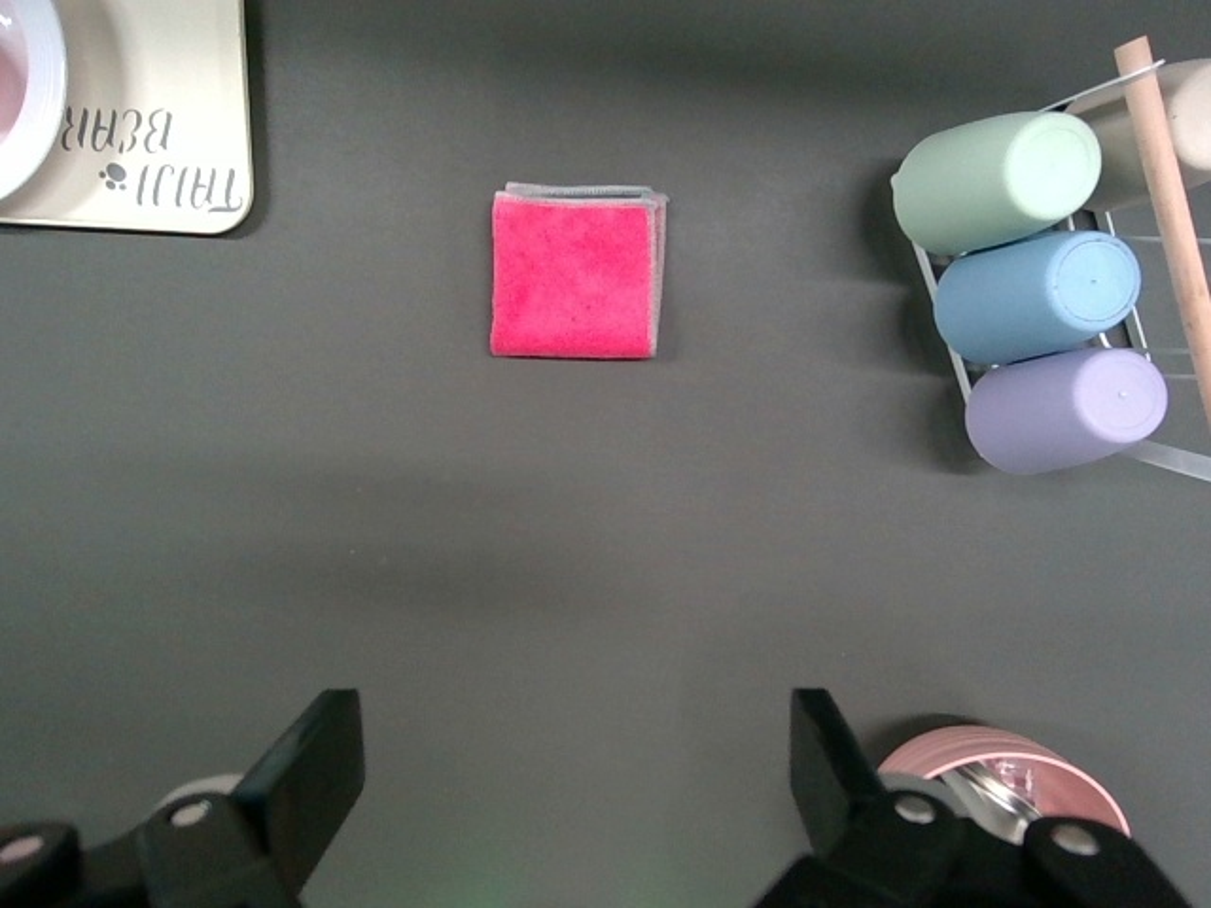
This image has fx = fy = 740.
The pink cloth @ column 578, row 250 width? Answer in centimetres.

My estimate is 11.8 cm.

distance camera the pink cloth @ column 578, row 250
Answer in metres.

0.516 m, roughly.

